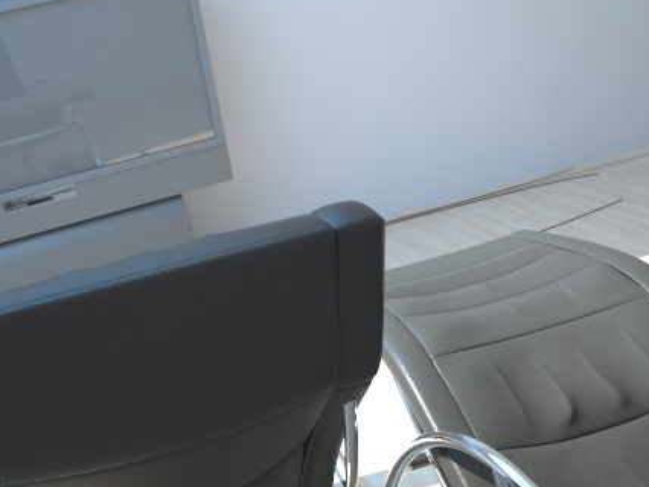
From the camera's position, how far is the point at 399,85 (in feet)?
21.2

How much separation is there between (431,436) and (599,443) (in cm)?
39

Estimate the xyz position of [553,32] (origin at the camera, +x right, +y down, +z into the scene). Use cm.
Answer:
(111, -103, 666)

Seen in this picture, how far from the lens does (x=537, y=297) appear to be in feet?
10.6

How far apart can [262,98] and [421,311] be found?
3156 millimetres

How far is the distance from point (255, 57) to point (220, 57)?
0.17 m

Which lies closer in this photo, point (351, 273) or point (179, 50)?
point (351, 273)

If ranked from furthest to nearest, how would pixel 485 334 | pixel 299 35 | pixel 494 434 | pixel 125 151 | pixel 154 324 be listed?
pixel 299 35 → pixel 125 151 → pixel 485 334 → pixel 494 434 → pixel 154 324

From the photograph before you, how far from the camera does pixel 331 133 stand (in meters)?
6.38

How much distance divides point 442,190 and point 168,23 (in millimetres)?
1741

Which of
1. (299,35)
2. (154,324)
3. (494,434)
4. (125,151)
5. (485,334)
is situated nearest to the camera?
(154,324)

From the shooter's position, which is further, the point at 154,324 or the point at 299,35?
the point at 299,35

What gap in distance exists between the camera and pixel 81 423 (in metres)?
2.05

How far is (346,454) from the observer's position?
2.39m

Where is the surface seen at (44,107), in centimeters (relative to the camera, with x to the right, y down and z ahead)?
(-114, -56, 544)

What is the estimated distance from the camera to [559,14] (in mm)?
6651

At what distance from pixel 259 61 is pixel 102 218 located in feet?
3.65

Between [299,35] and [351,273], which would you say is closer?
[351,273]

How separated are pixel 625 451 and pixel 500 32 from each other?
3.93 meters

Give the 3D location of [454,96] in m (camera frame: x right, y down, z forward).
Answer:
(0.62, -0.71, 6.55)

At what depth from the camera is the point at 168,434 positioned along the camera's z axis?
213cm

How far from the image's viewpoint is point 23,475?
81.8 inches

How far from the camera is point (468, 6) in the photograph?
648cm
